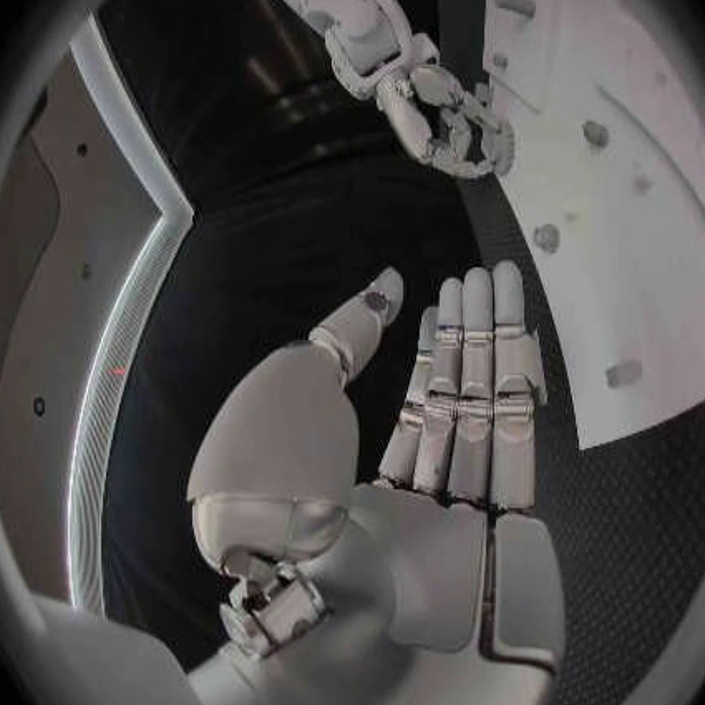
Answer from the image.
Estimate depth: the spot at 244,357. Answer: 767 mm
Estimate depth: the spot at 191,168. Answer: 994 mm
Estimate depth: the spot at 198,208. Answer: 1252 mm
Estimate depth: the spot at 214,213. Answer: 1281 mm
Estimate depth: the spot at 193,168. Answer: 999 mm
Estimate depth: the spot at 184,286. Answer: 1080 mm
